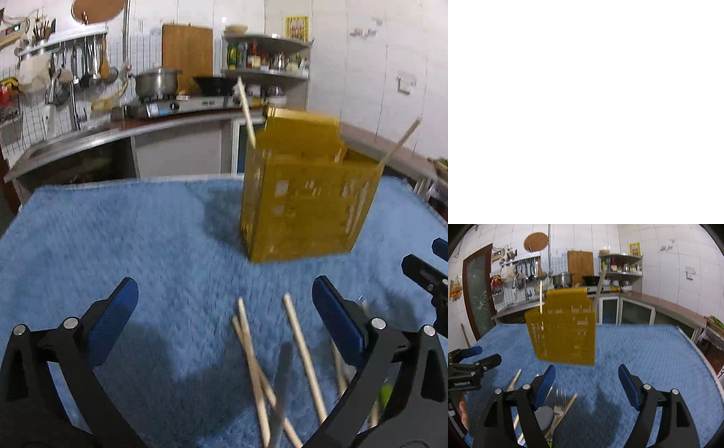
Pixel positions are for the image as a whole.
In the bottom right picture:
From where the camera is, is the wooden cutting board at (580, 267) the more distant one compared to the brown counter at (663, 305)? Yep
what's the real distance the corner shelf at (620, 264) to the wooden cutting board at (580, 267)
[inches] approx 26.6 inches
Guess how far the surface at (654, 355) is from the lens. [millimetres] I'd estimate 257 millimetres.
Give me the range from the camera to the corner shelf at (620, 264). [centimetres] Somewhere near 140.3 centimetres.
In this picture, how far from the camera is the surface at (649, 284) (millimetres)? The depth is 1294 millimetres.
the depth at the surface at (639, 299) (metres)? The camera is 0.994 metres from the surface at (639, 299).
